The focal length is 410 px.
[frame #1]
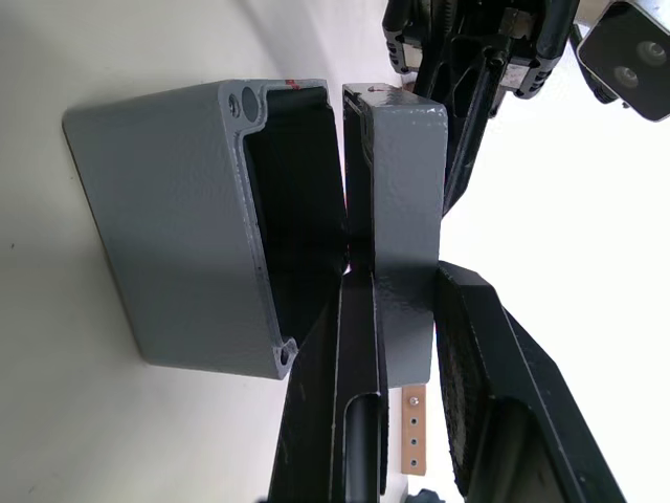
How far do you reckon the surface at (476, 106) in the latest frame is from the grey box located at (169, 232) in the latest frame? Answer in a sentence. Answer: distance from the surface at (476, 106) in the latest frame to the grey box located at (169, 232) in the latest frame is roughly 0.103 metres
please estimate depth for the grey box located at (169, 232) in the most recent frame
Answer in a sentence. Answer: The grey box located at (169, 232) in the most recent frame sits 0.093 metres from the camera.
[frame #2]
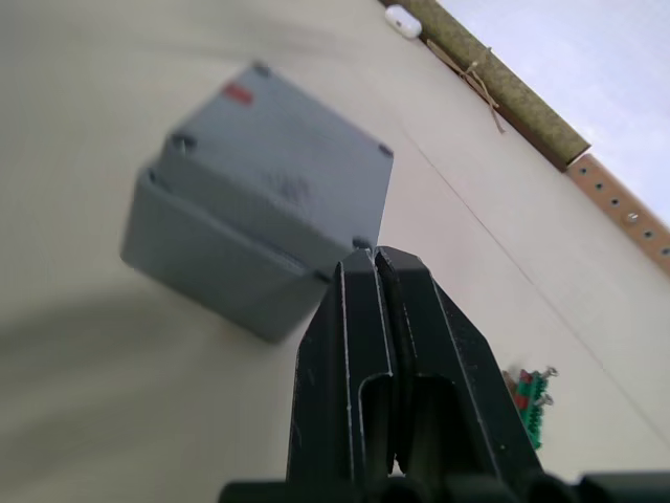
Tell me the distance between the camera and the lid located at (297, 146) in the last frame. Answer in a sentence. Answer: The scene depth at the lid located at (297, 146) in the last frame is 0.137 metres.
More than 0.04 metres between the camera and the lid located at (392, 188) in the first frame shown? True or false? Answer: True
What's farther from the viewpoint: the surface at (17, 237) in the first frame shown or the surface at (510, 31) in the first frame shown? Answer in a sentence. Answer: Out of the surface at (17, 237) in the first frame shown and the surface at (510, 31) in the first frame shown, the one further from the camera is the surface at (510, 31) in the first frame shown.
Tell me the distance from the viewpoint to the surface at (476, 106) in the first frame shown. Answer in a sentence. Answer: The surface at (476, 106) in the first frame shown is at a depth of 0.135 metres.
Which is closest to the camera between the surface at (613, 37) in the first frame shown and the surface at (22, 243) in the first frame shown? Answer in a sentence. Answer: The surface at (613, 37) in the first frame shown and the surface at (22, 243) in the first frame shown differ in depth, and the closer of them is the surface at (22, 243) in the first frame shown.
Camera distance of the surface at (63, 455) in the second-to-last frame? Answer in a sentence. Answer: From the lens, the surface at (63, 455) in the second-to-last frame is about 0.089 metres away.
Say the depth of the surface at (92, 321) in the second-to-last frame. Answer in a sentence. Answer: The surface at (92, 321) in the second-to-last frame lies at roughly 0.095 metres from the camera.
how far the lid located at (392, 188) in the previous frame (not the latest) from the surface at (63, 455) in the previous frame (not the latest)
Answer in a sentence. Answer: The real-world distance between the lid located at (392, 188) in the previous frame (not the latest) and the surface at (63, 455) in the previous frame (not the latest) is approximately 0.092 metres.
